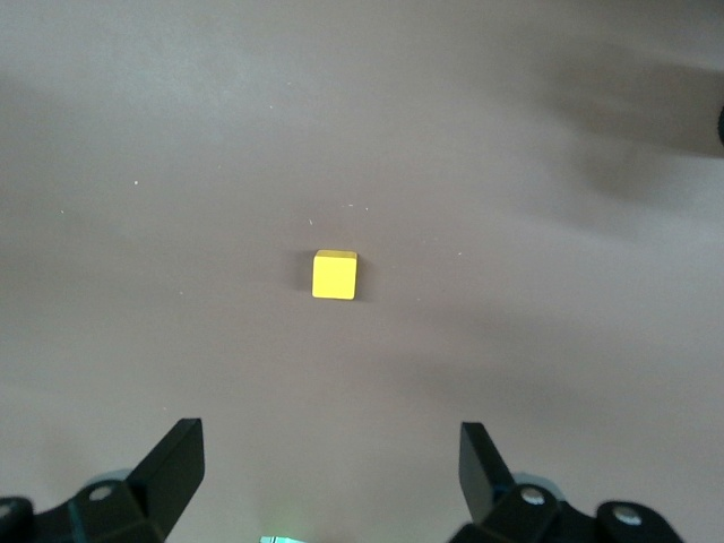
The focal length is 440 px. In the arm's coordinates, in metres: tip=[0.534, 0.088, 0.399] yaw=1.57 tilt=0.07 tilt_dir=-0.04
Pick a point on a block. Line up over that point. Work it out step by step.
Block: pixel (335, 266)
Where the gripper would land: (353, 266)
Error right in the picture: about -0.021 m
Error up in the picture: about 0.001 m
Picture right, in the arm's axes = (cos(yaw), sin(yaw)) = (cos(1.57), sin(1.57)) = (0.001, 1.000)
Picture up, in the arm's axes = (-sin(yaw), cos(yaw)) = (-1.000, 0.001)
Move = error right * picture right + error up * picture up = -0.021 * (0.001, 1.000) + 0.001 * (-1.000, 0.001) = (-0.001, -0.021) m
New position = tip + move = (0.534, 0.088) + (-0.001, -0.021) = (0.533, 0.067) m
Length of the move = sqrt((-0.001)^2 + (-0.021)^2) = 0.021 m
Lined up before the move (within 0.02 m)? 0.021 >= 0.02, so no
